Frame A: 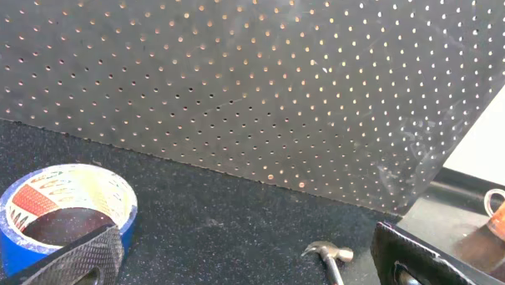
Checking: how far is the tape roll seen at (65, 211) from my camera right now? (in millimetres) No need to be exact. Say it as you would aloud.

two hundred forty-five millimetres

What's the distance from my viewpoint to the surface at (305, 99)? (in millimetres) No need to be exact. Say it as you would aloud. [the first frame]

three hundred forty-seven millimetres

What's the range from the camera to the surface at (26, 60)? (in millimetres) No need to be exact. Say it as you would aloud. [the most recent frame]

two hundred ninety millimetres

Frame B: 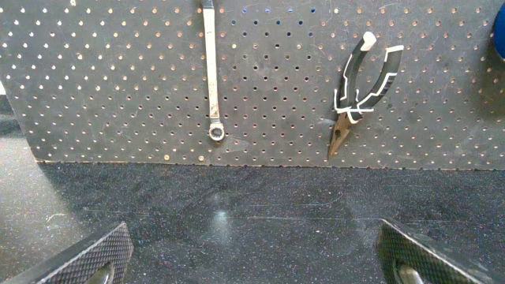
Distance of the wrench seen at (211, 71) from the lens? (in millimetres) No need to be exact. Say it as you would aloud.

three hundred fourteen millimetres

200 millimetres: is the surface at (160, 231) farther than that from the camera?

yep

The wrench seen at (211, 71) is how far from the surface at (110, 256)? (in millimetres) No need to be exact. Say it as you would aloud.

two hundred sixty millimetres

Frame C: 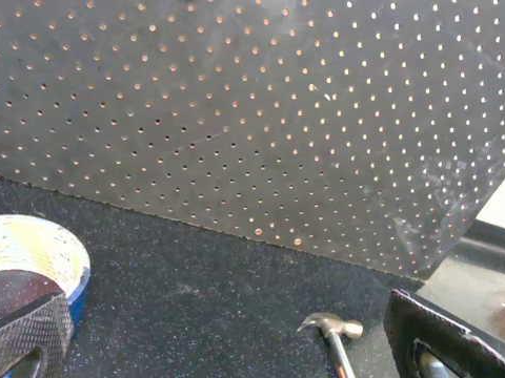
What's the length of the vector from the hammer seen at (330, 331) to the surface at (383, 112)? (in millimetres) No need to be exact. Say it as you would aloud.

two hundred fifteen millimetres

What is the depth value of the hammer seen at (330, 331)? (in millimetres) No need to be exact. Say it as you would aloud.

three hundred ten millimetres

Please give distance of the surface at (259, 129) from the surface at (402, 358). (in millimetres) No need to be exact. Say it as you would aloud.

two hundred sixty-nine millimetres

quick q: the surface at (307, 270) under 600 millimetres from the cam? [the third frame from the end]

yep

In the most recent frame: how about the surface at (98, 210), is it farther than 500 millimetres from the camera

nope

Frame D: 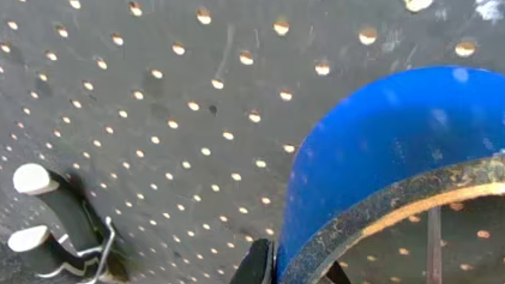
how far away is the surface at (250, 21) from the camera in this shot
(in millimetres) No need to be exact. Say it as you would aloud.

one hundred twenty millimetres

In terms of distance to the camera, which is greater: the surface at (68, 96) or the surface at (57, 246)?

the surface at (57, 246)

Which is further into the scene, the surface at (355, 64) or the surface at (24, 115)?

the surface at (24, 115)

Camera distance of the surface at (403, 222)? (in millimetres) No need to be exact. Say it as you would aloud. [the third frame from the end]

two hundred ninety-one millimetres

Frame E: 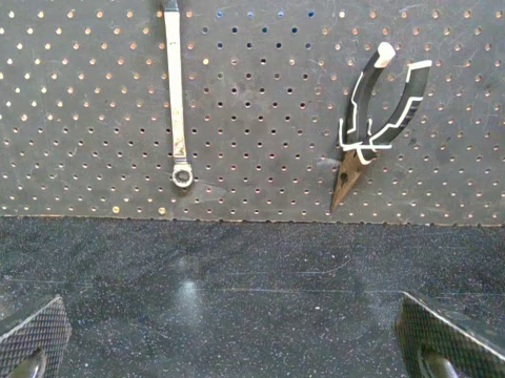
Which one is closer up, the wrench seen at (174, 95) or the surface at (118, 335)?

the surface at (118, 335)

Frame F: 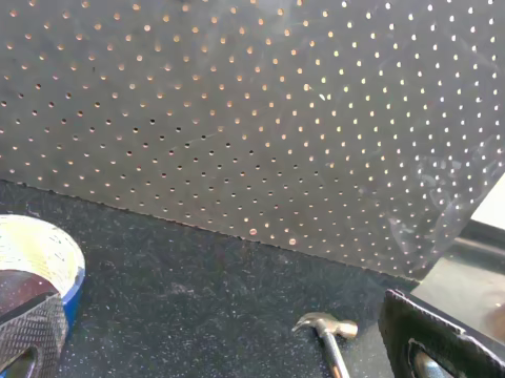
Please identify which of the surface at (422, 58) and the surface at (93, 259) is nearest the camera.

the surface at (93, 259)

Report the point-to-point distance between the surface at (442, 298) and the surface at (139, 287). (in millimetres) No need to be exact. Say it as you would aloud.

three hundred ninety millimetres

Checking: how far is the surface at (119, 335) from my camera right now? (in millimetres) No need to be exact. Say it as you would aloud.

two hundred forty millimetres

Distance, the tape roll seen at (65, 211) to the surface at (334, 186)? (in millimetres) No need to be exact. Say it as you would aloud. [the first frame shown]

three hundred forty-three millimetres

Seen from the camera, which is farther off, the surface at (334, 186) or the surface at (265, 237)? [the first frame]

the surface at (334, 186)

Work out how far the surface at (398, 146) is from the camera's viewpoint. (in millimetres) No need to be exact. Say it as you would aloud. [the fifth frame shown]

three hundred fifty-two millimetres

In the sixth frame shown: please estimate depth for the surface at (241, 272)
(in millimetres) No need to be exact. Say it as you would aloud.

three hundred forty-nine millimetres

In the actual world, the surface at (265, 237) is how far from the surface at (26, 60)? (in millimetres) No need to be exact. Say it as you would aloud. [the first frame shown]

three hundred twenty-seven millimetres

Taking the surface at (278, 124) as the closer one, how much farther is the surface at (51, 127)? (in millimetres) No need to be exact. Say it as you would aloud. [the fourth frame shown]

sixty-four millimetres

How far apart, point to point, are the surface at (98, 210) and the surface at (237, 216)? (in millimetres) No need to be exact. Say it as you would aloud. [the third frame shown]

one hundred forty-five millimetres

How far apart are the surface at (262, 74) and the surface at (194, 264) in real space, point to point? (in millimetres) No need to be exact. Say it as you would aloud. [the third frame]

one hundred eighty-nine millimetres

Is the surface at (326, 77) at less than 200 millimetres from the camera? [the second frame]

nope

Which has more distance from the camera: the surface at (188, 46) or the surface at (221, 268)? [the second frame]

the surface at (188, 46)

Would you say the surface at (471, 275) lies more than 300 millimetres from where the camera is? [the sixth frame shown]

yep

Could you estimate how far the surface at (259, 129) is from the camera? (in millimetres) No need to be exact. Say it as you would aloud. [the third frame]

three hundred thirty-nine millimetres

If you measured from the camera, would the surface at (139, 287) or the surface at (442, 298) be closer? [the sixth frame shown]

the surface at (139, 287)

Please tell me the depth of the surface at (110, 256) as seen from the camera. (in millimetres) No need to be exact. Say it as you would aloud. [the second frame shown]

eighty-eight millimetres

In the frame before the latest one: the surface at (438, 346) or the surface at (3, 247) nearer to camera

the surface at (438, 346)

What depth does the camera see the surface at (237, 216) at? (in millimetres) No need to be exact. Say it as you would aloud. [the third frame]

three hundred eighty-two millimetres

